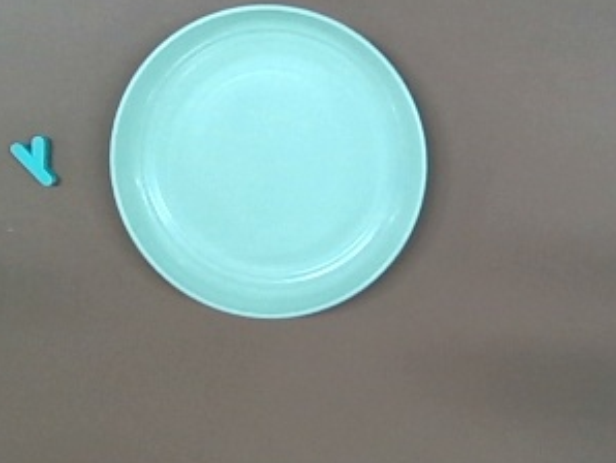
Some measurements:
Is pixel column 21, row 166 less than 100 centimetres out from the lens? Return a boolean.
True

Is pixel column 222, row 67 less than 90 centimetres out from the lens? Return a boolean.
True

Is pixel column 418, row 34 less than 64 centimetres out from the lens? Return a boolean.
True

Is pixel column 218, row 373 less than 29 centimetres out from the lens? Return a boolean.
False

Is pixel column 329, row 238 less than 90 centimetres out from the lens? Return a boolean.
True

Is pixel column 87, row 174 less than 30 centimetres out from the lens? Return a boolean.
False

How far from the camera would you say pixel column 166, row 9 is? Tell me briefly.
51.3 centimetres from the camera.

What's the straight distance from pixel column 418, row 34 over to pixel column 21, row 166? Tell me briefly.
approx 27.6 centimetres

